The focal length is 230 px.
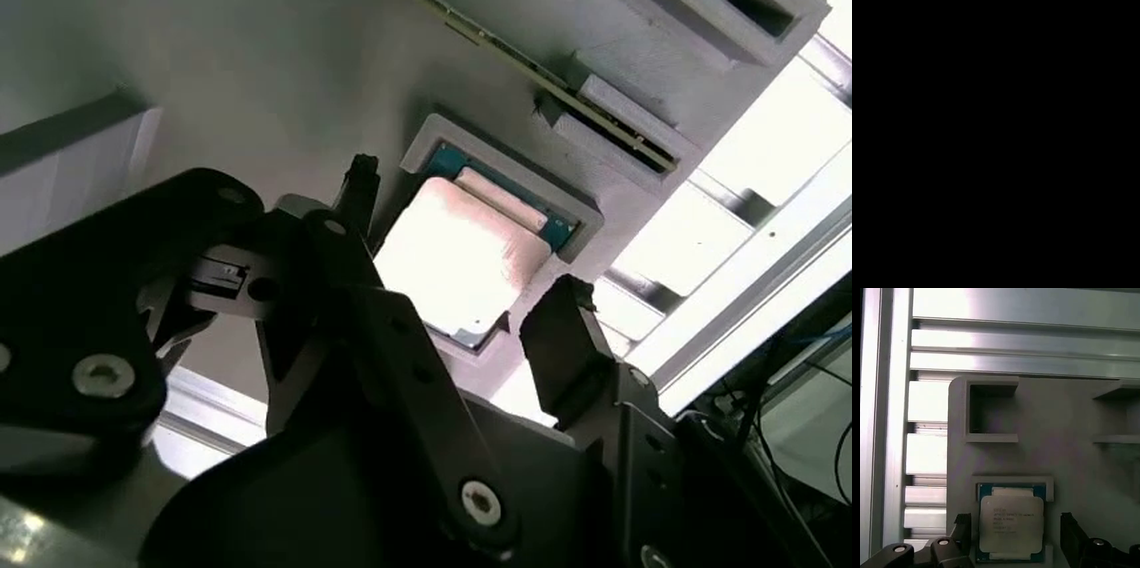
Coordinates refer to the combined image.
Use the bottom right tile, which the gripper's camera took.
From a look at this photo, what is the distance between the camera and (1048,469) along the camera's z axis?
0.172 metres

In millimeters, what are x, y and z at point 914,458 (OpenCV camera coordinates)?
(-65, 23, 176)

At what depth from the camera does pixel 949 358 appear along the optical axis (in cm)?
17.9

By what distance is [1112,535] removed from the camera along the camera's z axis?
17.3cm

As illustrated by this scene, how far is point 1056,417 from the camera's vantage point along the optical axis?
0.174m

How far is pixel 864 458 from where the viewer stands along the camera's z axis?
0.566ft

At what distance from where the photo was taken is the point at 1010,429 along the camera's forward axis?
173 mm

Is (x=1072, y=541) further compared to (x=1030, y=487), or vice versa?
(x=1030, y=487)

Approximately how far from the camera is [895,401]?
176 mm

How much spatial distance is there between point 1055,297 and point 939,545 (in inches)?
7.48

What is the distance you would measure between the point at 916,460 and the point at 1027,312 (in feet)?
0.471

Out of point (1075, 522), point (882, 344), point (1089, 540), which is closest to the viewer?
point (1089, 540)

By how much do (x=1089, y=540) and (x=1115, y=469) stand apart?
83mm

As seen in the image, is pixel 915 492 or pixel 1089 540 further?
pixel 915 492

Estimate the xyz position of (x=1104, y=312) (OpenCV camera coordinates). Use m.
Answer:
(0.084, -0.093, 0.185)

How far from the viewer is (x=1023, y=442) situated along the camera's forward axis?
17.3 centimetres

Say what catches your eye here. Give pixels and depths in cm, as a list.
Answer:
- cpu [1010,524]: 15.3 cm
- grey moulded tray [1061,457]: 17.3 cm

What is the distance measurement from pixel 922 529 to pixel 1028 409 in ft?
0.400
